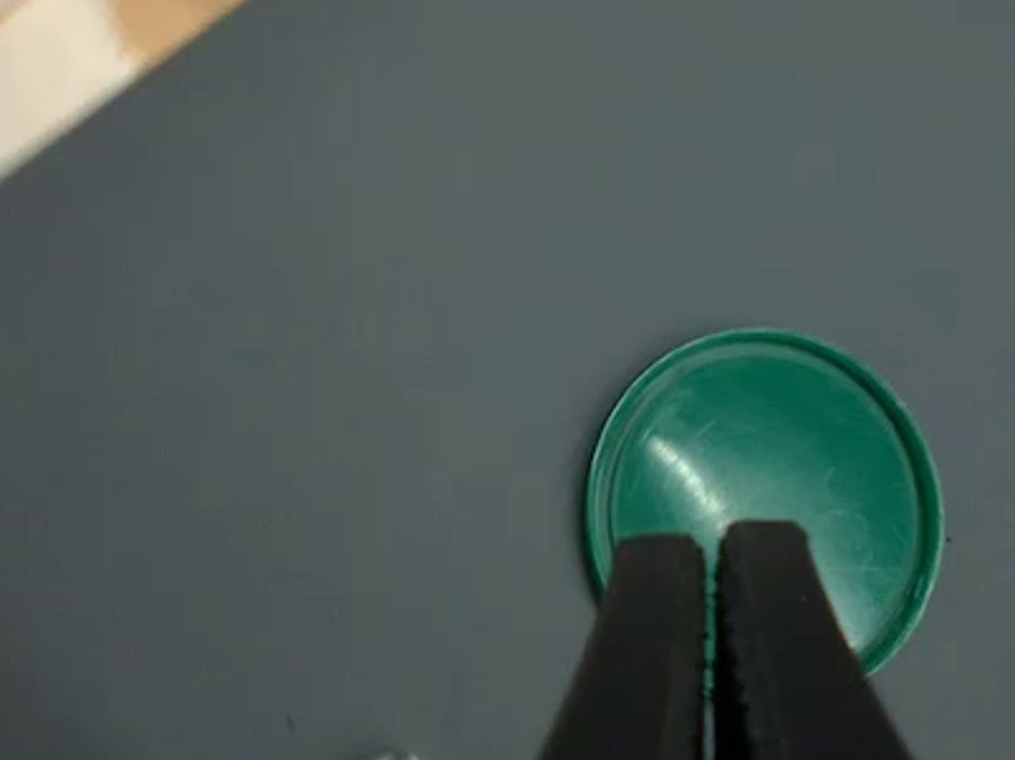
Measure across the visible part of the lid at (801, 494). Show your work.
True span ≈ 8.7 cm
Edges: (599, 435), (943, 536)
Span in the image = sqrt((943 - 599)^2 + (536 - 435)^2) = 359 px
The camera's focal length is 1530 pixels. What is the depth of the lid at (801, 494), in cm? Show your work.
Depth = focal length * true span / span in the image = 1530 * 8.7 / 359 = 37.1 cm
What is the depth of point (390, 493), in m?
0.345
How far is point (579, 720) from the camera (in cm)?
13.2
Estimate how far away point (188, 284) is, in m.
0.349
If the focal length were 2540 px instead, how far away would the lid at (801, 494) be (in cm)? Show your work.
Depth = focal length * true span / span in the image = 2540 * 8.7 / 359 = 61.6 cm
